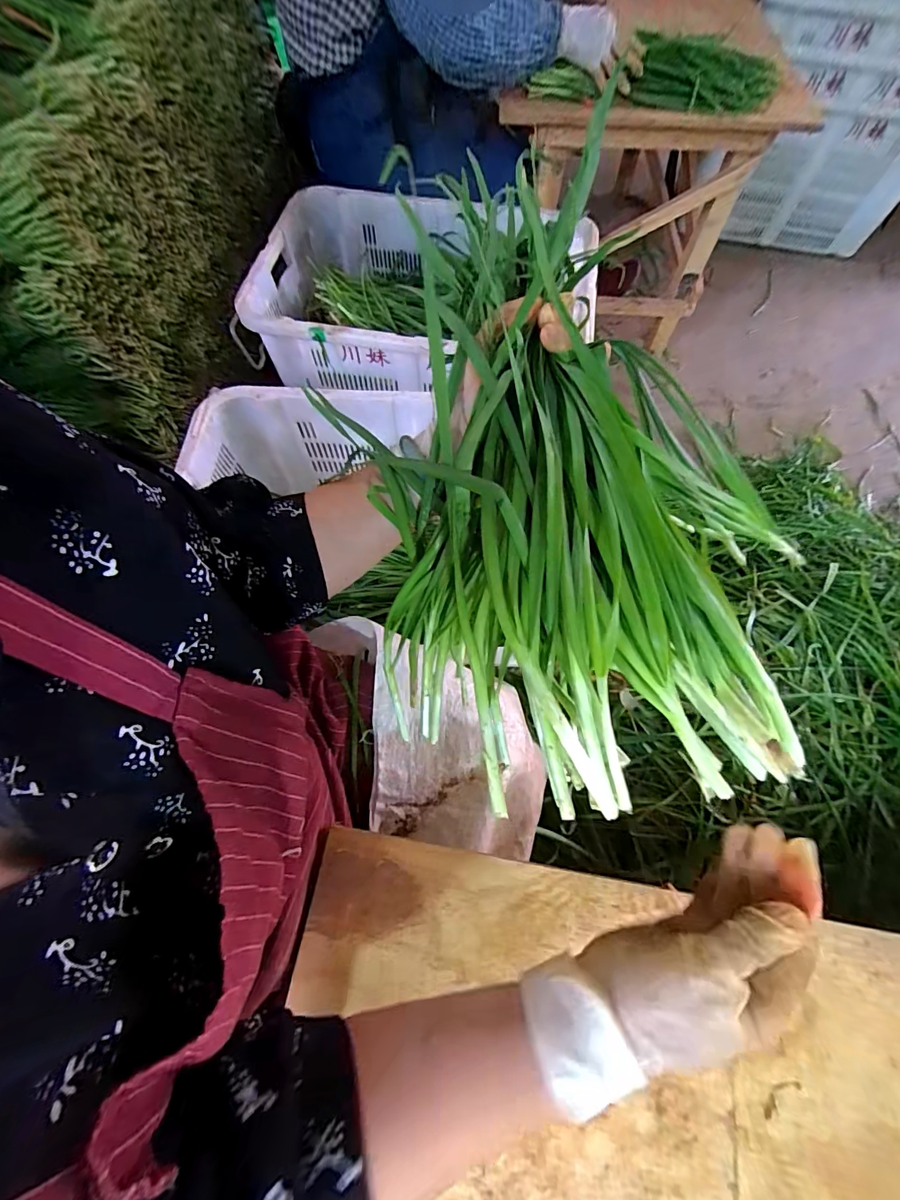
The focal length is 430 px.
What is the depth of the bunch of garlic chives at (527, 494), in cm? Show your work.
Endpoints: (486, 194), (722, 802)
True size ~ 43.4 cm
Size in pixels = sqrt((722 - 486)**2 + (802 - 194)**2) = 652 px
Depth = focal length * true size / size in pixels = 430 * 43.4 / 652 = 28.6 cm
